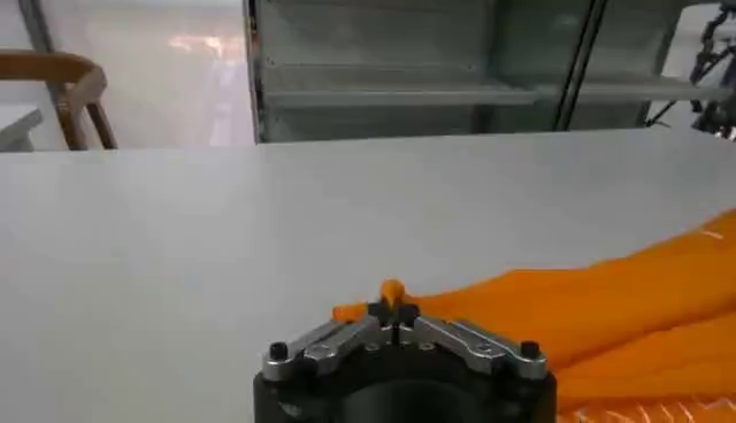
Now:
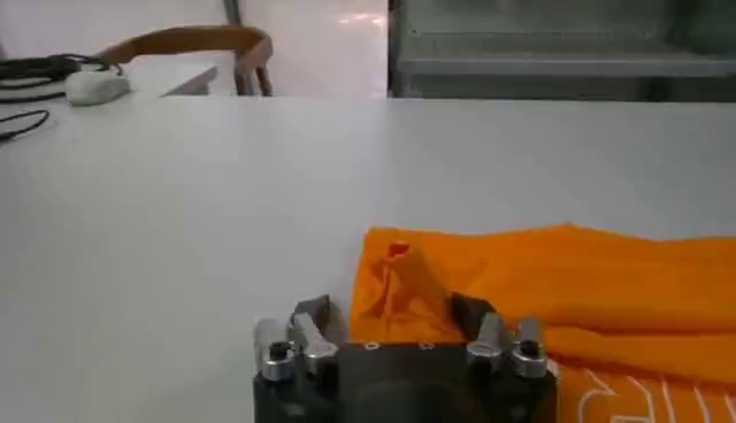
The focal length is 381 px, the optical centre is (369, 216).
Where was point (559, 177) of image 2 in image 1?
[473, 214]
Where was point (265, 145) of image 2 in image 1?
[153, 213]
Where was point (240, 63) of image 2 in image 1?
[64, 99]
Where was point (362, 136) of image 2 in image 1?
[269, 189]
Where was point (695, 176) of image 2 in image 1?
[567, 199]
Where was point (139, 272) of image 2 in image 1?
out of view
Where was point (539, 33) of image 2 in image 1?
[389, 66]
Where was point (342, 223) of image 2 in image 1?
[289, 302]
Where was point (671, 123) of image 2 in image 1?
[530, 152]
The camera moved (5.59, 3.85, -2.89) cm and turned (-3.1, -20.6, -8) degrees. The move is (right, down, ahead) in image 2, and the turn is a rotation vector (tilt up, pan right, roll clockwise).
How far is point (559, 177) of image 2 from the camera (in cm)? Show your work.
Match in image 1: (473, 214)
Lens distortion: small
Corrected for the turn = (473, 214) rotated by (3.1, 20.6, 8) degrees = (645, 219)
Shift in x = 645 - 559 = 86 px
Pixels from centre = 645 - 369 = 276 px
Depth = (focal length * move right - pixels from centre * move ahead) / shift = (381 * 5.59 - 276 * (-2.89)) / 86 = (2129.79 - (-797.64)) / 86 = 2927.43 / 86 = 34.0 cm
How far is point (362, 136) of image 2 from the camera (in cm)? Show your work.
Match in image 1: (269, 189)
Lens distortion: small
Corrected for the turn = (269, 189) rotated by (3.1, 20.6, 8) degrees = (414, 165)
Shift in x = 414 - 362 = 52 px
Pixels from centre = 414 - 369 = 45 px
Depth = (focal length * move right - pixels from centre * move ahead) / shift = (381 * 5.59 - 45 * (-2.89)) / 52 = (2129.79 - (-130.05)) / 52 = 2259.84 / 52 = 43.5 cm
